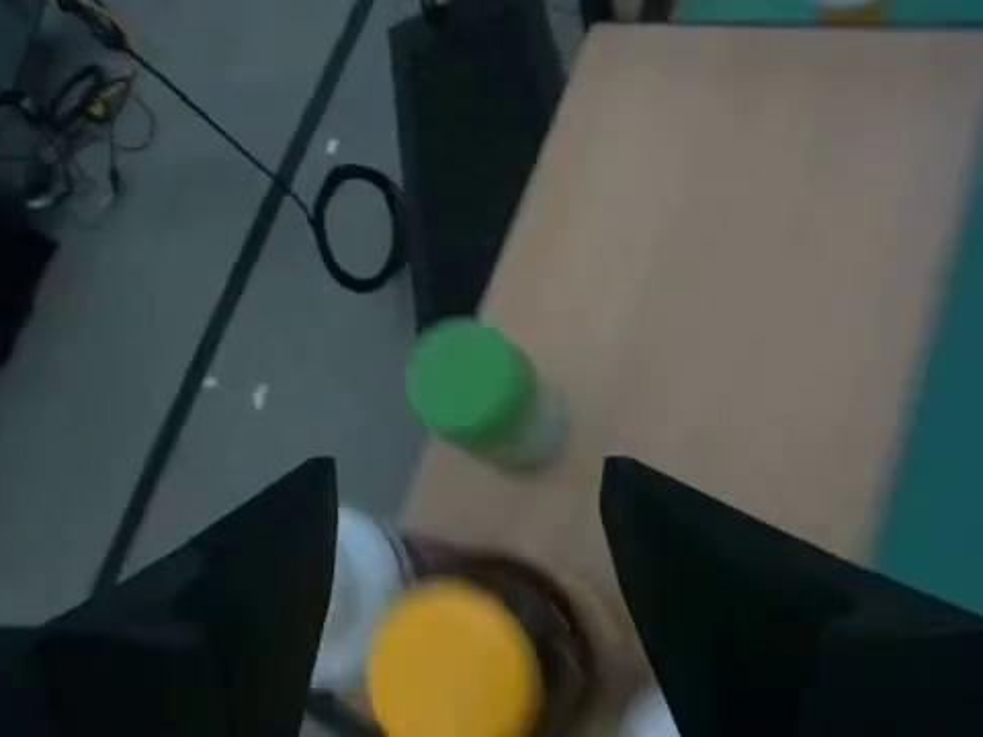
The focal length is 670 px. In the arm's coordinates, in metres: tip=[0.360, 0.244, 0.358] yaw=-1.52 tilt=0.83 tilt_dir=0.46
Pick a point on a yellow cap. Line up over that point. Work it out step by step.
Yellow cap: at (453, 658)
Where the gripper would land: (636, 591)
Offset right in the picture: about -0.038 m
Offset up in the picture: about -0.027 m
Picture right, in the arm's axes = (cos(yaw), sin(yaw)) = (cos(-1.52), sin(-1.52)) = (0.051, -0.999)
Picture up, in the arm's axes = (-sin(yaw), cos(yaw)) = (0.999, 0.051)
Move = offset right * picture right + offset up * picture up = -0.038 * (0.051, -0.999) + (-0.027) * (0.999, 0.051) = (-0.029, 0.037) m
Target = tip + move = (0.360, 0.244) + (-0.029, 0.037) = (0.331, 0.281) m
Distance to move = sqrt((-0.029)^2 + 0.037^2) = 0.047 m
Already lined up (within 0.02 m)? 0.047 >= 0.02, so no
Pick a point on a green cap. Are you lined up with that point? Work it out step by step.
Green cap: at (472, 381)
Where the gripper would land: (636, 591)
Offset right in the picture: about -0.043 m
Offset up in the picture: about 0.075 m
Picture right, in the arm's axes = (cos(yaw), sin(yaw)) = (cos(-1.52), sin(-1.52)) = (0.051, -0.999)
Picture up, in the arm's axes = (-sin(yaw), cos(yaw)) = (0.999, 0.051)
Move = offset right * picture right + offset up * picture up = -0.043 * (0.051, -0.999) + 0.075 * (0.999, 0.051) = (0.073, 0.047) m
Target = tip + move = (0.360, 0.244) + (0.073, 0.047) = (0.433, 0.291) m
Distance to move = sqrt(0.073^2 + 0.047^2) = 0.087 m
Lined up (within 0.02 m)? 0.087 >= 0.02, so no
